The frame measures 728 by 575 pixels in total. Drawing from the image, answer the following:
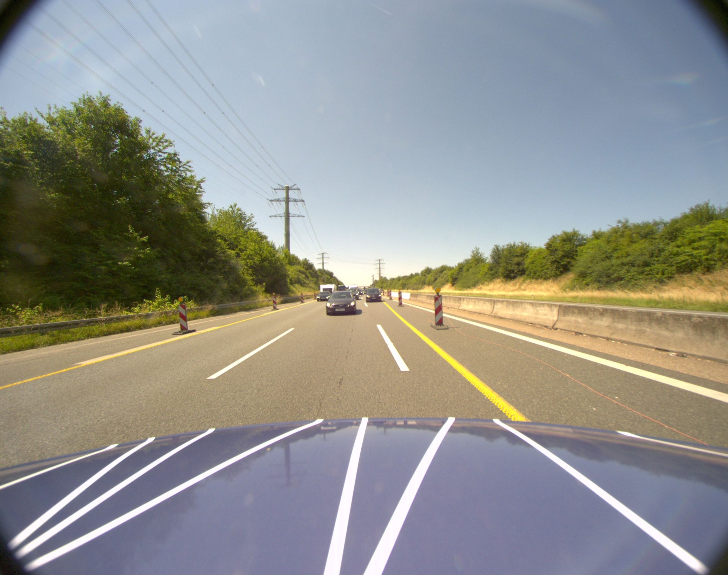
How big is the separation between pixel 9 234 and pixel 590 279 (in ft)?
156

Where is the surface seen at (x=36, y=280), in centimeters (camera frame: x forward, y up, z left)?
(1431, 55, 1842)

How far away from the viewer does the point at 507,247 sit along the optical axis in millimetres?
52502

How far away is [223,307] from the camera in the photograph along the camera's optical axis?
66.4ft

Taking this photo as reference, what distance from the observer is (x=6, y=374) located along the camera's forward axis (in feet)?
19.9

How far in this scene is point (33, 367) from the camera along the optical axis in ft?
21.2

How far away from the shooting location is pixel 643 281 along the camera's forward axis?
81.9ft

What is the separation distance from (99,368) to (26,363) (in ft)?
10.2

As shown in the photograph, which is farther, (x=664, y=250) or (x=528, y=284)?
(x=528, y=284)

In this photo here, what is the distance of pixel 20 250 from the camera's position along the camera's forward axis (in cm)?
1550

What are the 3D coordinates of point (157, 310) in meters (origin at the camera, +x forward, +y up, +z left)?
(14.22, -1.11, 11.57)

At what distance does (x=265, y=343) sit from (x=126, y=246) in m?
17.3

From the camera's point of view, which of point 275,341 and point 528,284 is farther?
point 528,284

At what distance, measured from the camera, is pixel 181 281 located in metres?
20.0

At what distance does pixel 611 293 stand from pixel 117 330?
37.1 m

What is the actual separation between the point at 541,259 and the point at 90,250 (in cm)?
5409

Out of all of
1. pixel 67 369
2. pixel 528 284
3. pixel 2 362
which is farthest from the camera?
pixel 528 284

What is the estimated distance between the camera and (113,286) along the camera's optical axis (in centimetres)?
1517

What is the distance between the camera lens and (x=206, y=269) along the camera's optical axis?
2547cm

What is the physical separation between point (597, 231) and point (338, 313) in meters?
50.2

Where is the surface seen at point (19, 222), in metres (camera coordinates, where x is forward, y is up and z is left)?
(13.06, 3.46, 17.68)

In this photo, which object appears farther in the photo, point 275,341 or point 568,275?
point 568,275

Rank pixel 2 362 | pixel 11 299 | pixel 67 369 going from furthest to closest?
pixel 11 299
pixel 2 362
pixel 67 369
